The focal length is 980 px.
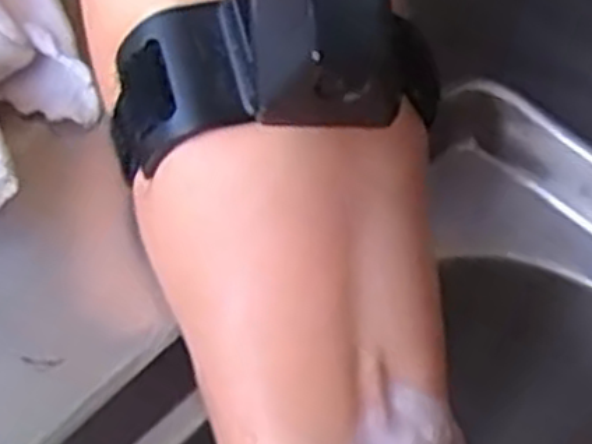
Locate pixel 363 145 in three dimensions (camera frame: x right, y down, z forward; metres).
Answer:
(0.017, -0.019, 0.258)

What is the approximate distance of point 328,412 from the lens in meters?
0.228

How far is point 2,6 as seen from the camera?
12.12 inches

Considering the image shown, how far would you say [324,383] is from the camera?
231 millimetres

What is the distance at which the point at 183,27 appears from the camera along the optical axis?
0.257 meters

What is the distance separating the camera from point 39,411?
280 mm

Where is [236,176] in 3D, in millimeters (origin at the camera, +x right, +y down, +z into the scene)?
(-15, -11, 247)

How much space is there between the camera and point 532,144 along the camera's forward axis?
1.110ft

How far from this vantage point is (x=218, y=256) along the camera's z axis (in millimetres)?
246

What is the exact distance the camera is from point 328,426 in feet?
0.742

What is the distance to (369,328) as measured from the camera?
0.794ft
